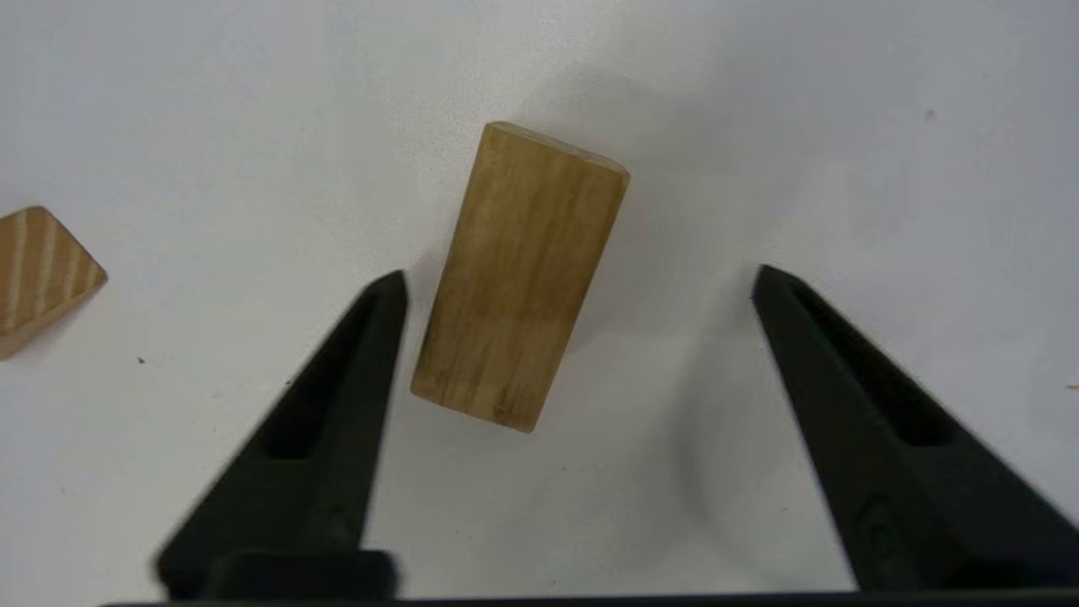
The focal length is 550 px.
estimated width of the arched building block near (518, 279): 0.028 m.
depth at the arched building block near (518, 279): 0.108 m.
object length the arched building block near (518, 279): 0.060 m.
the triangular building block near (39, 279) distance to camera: 0.140 m.
